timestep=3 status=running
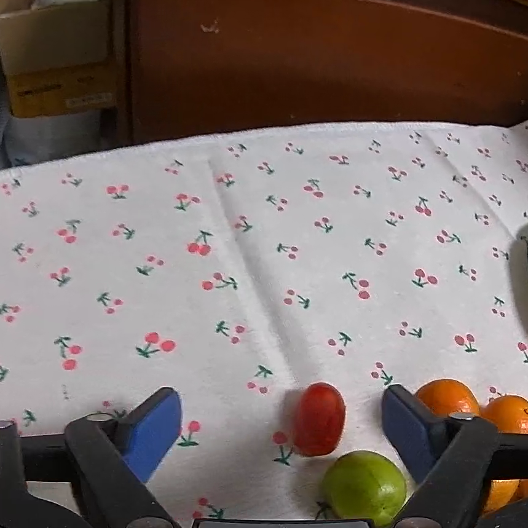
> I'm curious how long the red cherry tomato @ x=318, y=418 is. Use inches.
1.2 inches
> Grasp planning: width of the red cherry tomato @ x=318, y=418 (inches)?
0.8 inches
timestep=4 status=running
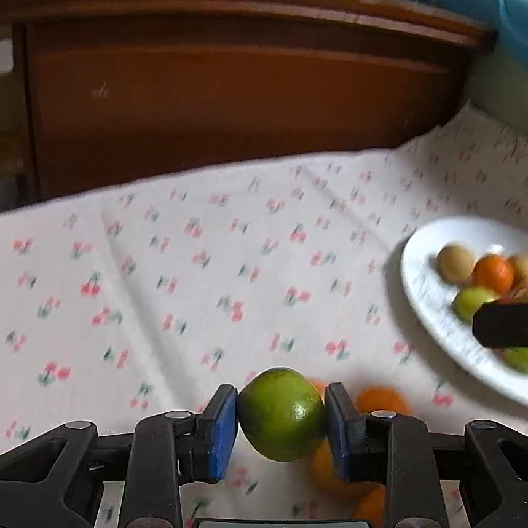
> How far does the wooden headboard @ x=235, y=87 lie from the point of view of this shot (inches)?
14.9 inches
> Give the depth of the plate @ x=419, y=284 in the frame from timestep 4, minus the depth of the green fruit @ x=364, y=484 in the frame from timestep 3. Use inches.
5.9 inches
